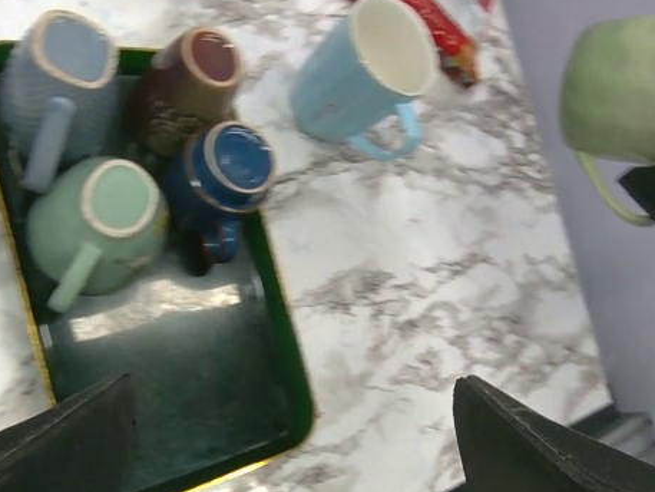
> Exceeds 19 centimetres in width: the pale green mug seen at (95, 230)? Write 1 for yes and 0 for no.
0
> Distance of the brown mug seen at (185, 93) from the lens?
36.4 centimetres
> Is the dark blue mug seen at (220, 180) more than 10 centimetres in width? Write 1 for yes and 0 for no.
0
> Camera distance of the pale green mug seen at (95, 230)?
32.8 centimetres
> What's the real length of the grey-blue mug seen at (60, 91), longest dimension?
10.3 centimetres
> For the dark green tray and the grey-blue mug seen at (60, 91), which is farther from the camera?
the dark green tray
